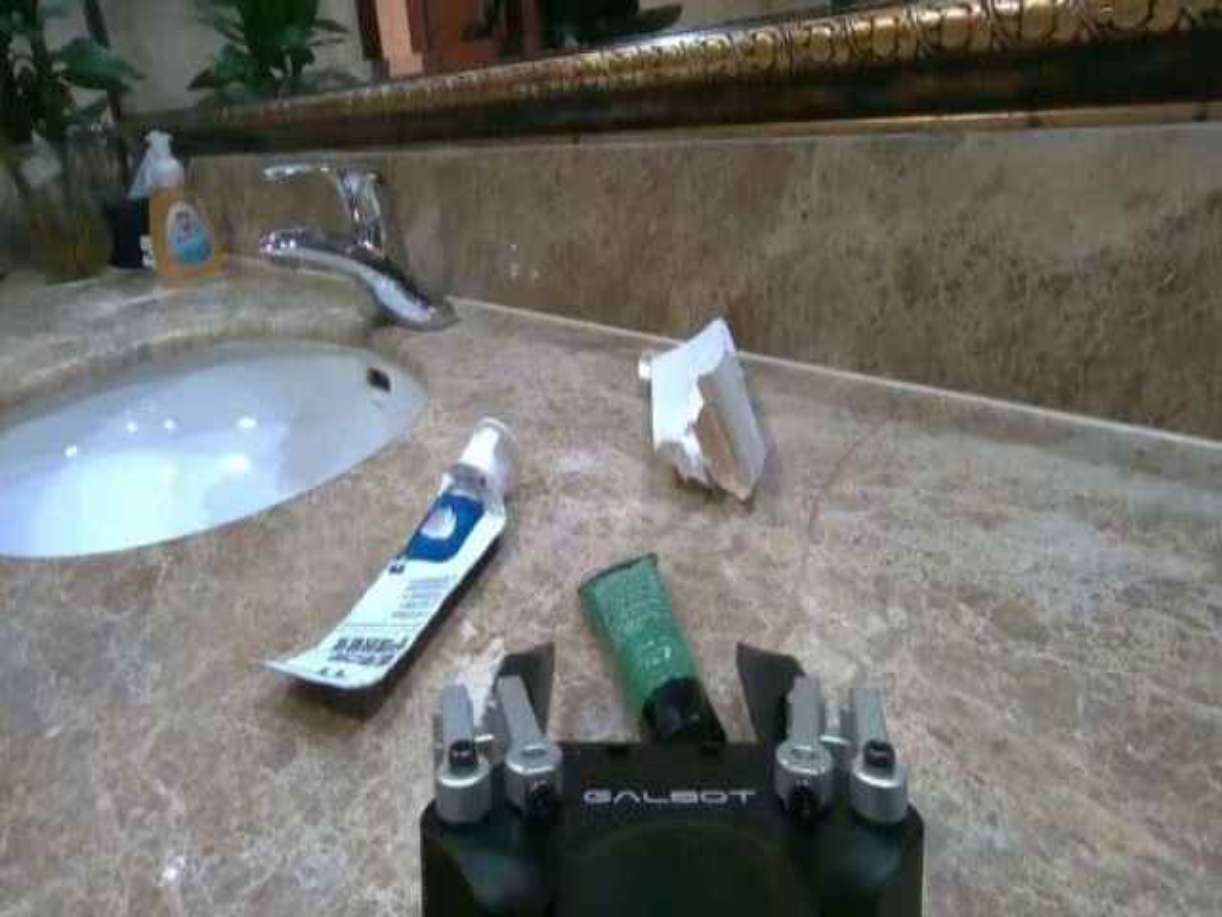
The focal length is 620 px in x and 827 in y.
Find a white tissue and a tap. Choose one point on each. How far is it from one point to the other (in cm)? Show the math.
White tissue: pixel (707, 428), depth ~ 31.5 cm
Tap: pixel (367, 256), depth ~ 61.6 cm
Offset in the image plane ~ 32.6 cm
Depth offset = 61.6 - 31.5 = 30.1 cm
Distance = sqrt(offset in the image plane**2 + depth offset**2) = sqrt(32.6**2 + 30.1**2) = 44.4 cm
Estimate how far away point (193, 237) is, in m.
0.95
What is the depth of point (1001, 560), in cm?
27.4
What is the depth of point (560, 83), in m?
0.53
